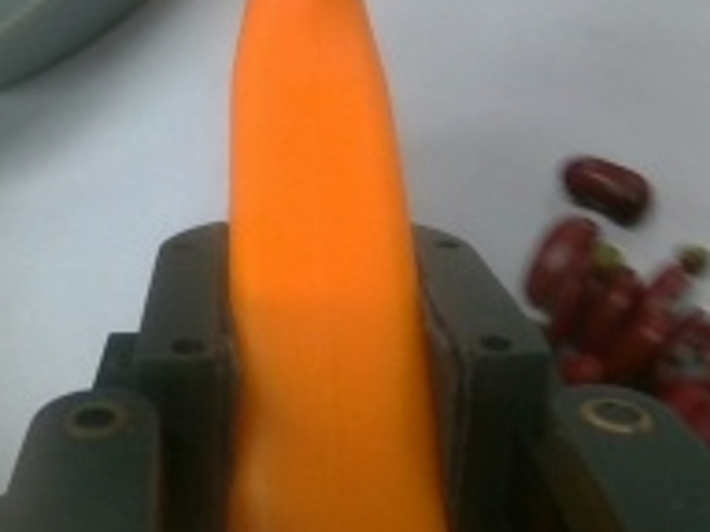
For the surface at column 489, row 24 versus the surface at column 382, row 349, the deeper object is the surface at column 489, row 24.
For the surface at column 149, row 374 versus the surface at column 545, row 68, closer to the camera is the surface at column 149, row 374.
The Euclidean distance from the surface at column 530, row 371 to the surface at column 149, row 374 measures four centimetres.
From the viewpoint of this photo, the surface at column 530, row 371 is eight centimetres away.
